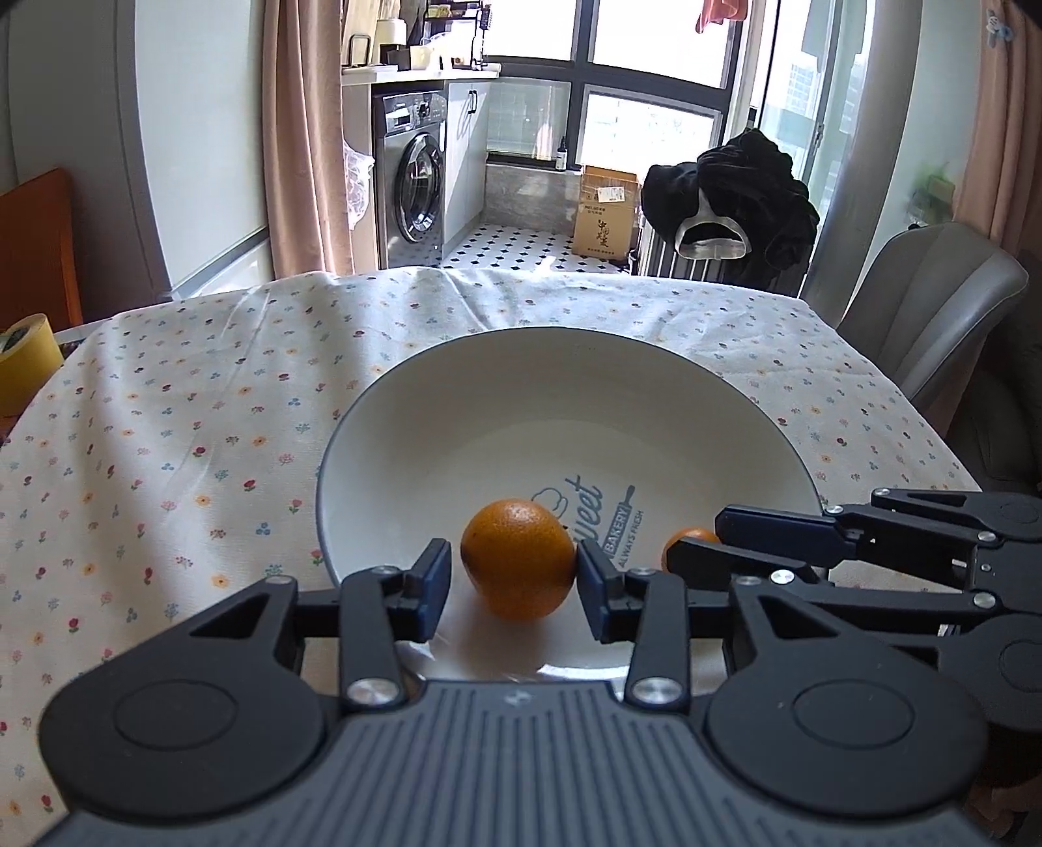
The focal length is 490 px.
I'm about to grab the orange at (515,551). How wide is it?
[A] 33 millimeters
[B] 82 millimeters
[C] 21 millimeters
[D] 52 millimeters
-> A
